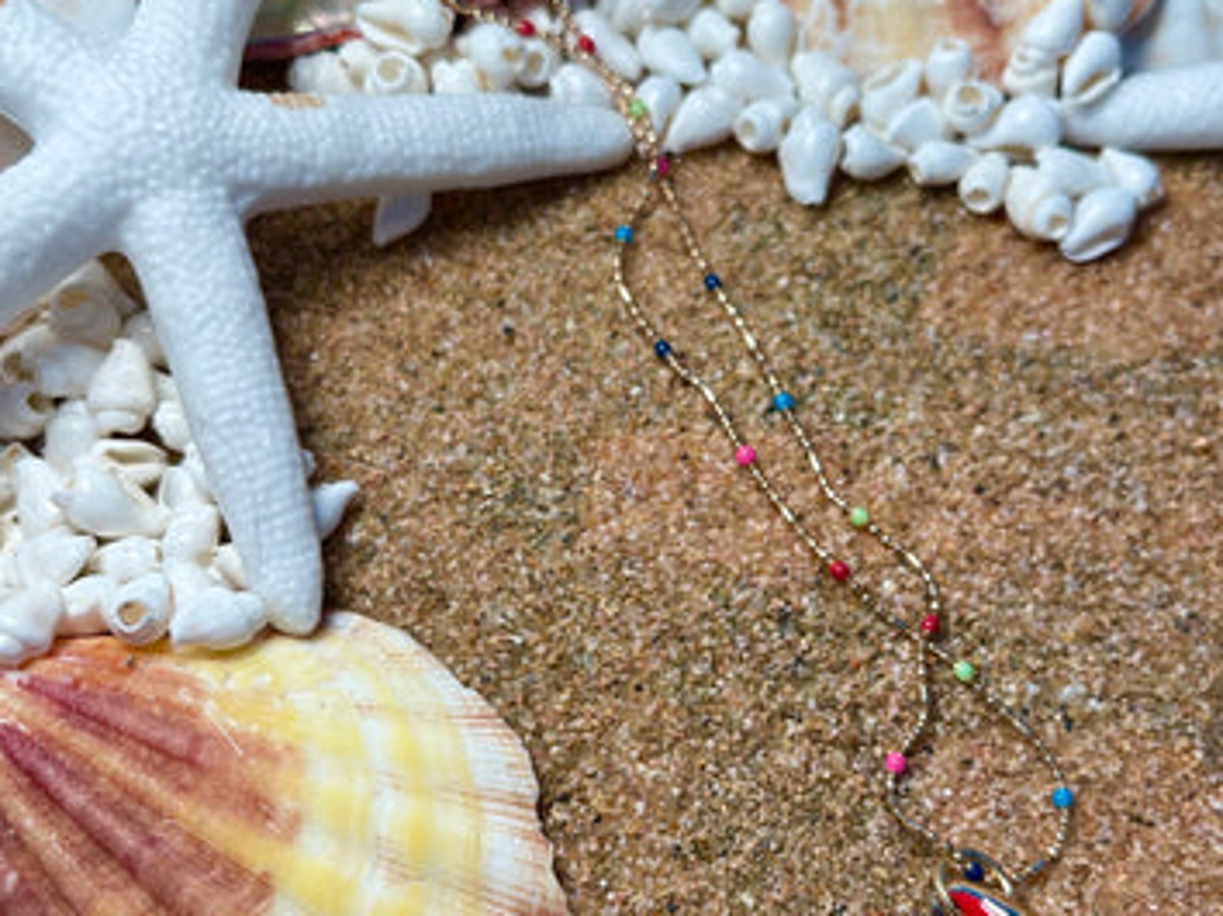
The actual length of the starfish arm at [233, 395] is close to 5.5cm.
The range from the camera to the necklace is 29.8cm.
